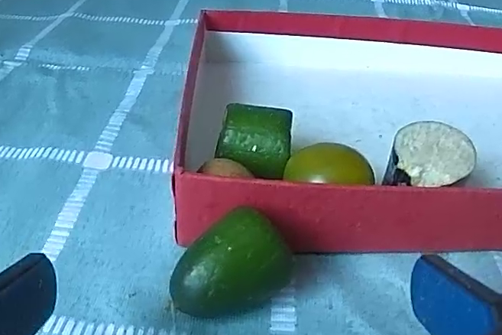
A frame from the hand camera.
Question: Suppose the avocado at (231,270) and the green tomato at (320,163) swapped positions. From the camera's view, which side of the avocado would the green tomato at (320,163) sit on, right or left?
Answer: left

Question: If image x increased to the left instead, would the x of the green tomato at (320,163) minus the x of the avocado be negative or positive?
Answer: negative

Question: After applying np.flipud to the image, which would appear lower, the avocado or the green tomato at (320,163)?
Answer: the green tomato

